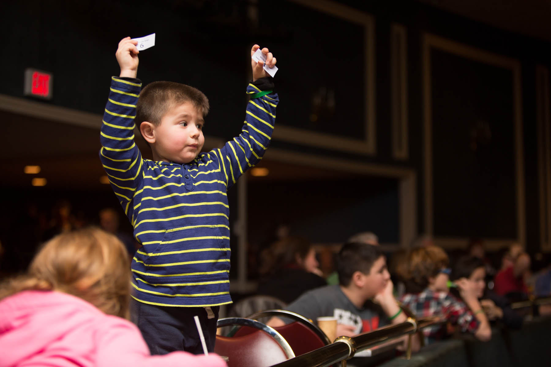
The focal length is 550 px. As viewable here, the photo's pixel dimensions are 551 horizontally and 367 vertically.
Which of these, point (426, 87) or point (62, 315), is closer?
point (62, 315)

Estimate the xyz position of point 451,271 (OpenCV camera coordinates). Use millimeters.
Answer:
(1057, 529, 3275)

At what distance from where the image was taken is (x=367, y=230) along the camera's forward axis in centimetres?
895

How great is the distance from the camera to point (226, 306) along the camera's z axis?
5.12 m

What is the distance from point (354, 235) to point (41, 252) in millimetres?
8379

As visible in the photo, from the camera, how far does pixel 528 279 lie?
7211 mm

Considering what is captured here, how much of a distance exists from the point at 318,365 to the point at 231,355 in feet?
1.38

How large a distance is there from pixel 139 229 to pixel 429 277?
7.47 feet

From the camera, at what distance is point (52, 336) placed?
3.18 feet

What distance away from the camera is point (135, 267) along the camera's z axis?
141cm

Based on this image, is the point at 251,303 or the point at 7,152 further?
the point at 7,152

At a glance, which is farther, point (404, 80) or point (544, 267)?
point (404, 80)

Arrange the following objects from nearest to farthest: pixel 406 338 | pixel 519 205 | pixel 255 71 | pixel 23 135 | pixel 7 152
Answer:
pixel 255 71, pixel 406 338, pixel 23 135, pixel 7 152, pixel 519 205

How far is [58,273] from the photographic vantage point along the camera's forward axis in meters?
1.03

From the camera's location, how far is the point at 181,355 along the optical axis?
3.34 feet

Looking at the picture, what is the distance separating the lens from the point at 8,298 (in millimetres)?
999

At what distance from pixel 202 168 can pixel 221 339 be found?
1.89ft

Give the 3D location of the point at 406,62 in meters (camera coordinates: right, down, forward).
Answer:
(2.02, -1.87, 8.47)

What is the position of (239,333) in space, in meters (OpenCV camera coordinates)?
(-0.12, 0.49, 1.79)

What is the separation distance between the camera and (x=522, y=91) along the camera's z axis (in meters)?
10.4

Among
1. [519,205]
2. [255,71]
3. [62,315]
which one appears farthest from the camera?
[519,205]

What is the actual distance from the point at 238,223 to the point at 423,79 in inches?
165

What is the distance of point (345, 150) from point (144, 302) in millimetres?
6397
